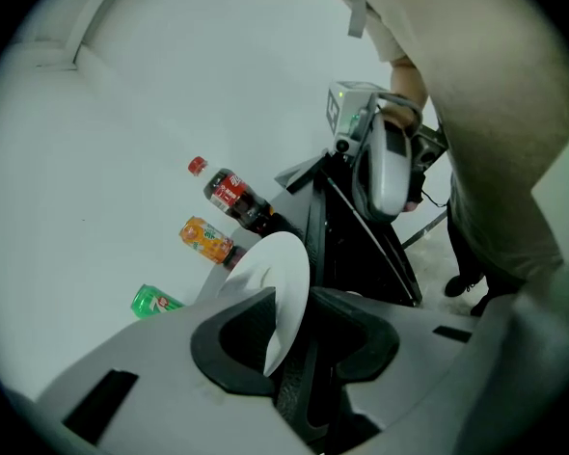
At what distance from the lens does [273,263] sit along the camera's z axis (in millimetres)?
130

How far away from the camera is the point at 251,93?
0.433m

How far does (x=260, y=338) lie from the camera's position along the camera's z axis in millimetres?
78

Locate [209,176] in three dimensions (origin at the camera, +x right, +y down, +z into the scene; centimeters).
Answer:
(-11.4, -7.6, 20.1)

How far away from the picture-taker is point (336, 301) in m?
0.076

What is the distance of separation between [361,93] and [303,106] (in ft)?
1.621

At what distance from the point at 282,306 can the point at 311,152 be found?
611 mm

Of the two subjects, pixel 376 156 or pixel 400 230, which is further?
pixel 400 230

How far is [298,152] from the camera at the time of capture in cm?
57.0

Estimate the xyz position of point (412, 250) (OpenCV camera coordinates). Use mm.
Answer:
(946, 181, 866)

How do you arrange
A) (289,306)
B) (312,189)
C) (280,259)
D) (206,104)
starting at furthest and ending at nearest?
(206,104)
(312,189)
(280,259)
(289,306)

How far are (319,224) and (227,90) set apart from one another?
2.142 feet

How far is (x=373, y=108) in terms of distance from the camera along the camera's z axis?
0.107 m

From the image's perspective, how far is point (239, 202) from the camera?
216mm

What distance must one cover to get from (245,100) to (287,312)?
0.679 meters

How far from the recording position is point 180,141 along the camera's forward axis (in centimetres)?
51.4

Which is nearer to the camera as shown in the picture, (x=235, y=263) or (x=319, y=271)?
(x=319, y=271)

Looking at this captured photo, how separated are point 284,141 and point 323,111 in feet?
0.659

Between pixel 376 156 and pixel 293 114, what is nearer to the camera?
pixel 376 156

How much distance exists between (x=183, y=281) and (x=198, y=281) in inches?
1.71

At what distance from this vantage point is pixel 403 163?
8.8cm

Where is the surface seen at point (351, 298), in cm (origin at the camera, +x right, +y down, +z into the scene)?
(3.9, 4.2, 7.6)

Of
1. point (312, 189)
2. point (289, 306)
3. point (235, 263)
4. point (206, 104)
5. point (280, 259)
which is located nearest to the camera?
point (289, 306)
